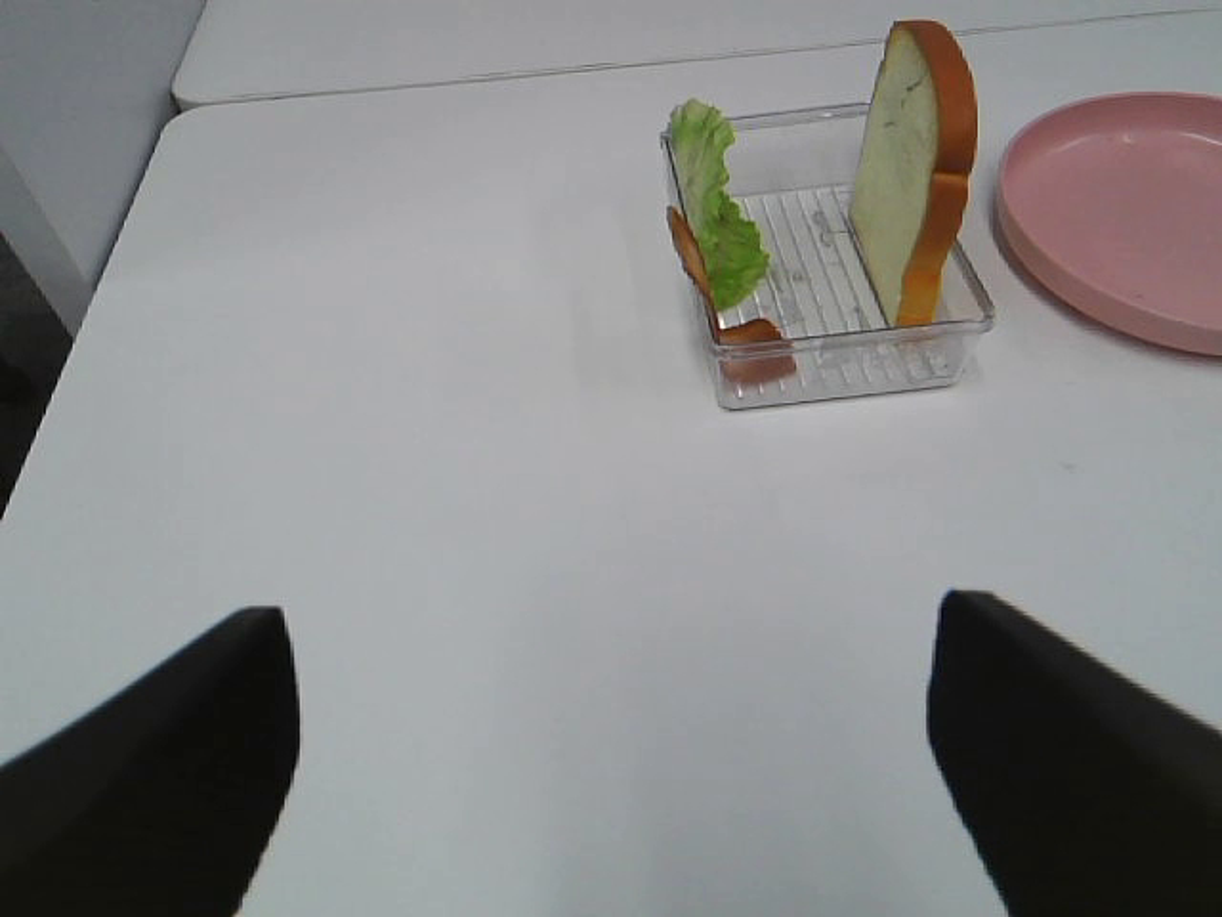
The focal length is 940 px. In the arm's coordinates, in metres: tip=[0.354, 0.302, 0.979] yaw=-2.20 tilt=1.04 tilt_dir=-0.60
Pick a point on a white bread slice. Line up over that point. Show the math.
White bread slice: pixel (919, 148)
Where the gripper would land: below the picture
Gap right in the picture ≈ 0.139 m
Gap up in the picture ≈ 0.320 m
Picture right, in the arm's axes = (cos(yaw), sin(yaw)) = (cos(-2.20), sin(-2.20)) = (-0.589, -0.808)
Picture up, in the arm's axes = (-sin(yaw), cos(yaw)) = (0.808, -0.589)
Move = gap right × picture right + gap up × picture up = 0.139 × (-0.589, -0.808) + 0.320 × (0.808, -0.589) = (0.177, -0.301) m
Target = tip + move = (0.354, 0.302) + (0.177, -0.301) = (0.531, 0.001) m
Distance to move = √(0.177² + (-0.301)²) = 0.349 m
Lined up before moving (within 0.02 m)? 0.349 ≥ 0.02, so no
